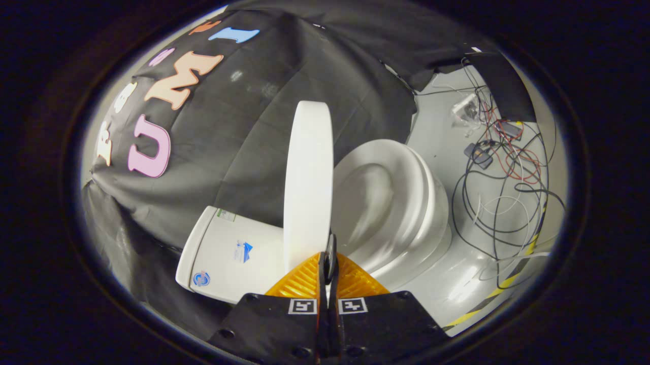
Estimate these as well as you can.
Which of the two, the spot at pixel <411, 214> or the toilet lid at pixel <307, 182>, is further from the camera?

spot at pixel <411, 214>

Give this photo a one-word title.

Toilet

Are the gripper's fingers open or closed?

The fingers look closed, with their tips together.

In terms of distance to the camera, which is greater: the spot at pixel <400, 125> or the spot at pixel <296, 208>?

spot at pixel <400, 125>

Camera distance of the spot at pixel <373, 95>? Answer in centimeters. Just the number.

68

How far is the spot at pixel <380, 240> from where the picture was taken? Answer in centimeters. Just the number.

23

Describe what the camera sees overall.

A fisheye view shows a white toilet with its lid standing upright, just beyond a gripper with black and amber parts. Dark fabric with large colorful letters hangs on the left. Tangled cables lie on the pale floor to the right, near yellow and black striped tape.

